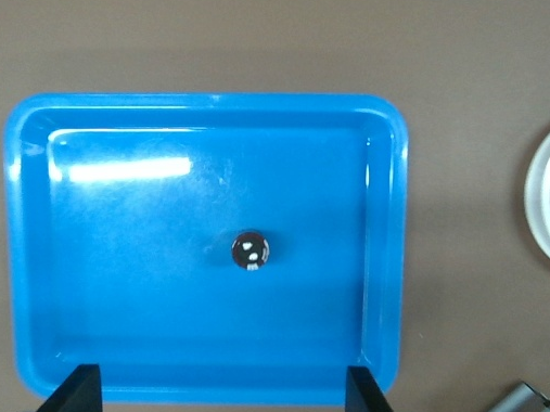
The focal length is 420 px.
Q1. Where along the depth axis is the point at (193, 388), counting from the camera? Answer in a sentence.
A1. The depth is 358 millimeters.

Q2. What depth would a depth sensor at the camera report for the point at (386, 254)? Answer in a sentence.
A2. Its depth is about 362 millimeters.

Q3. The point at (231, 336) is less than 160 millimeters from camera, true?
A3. No.

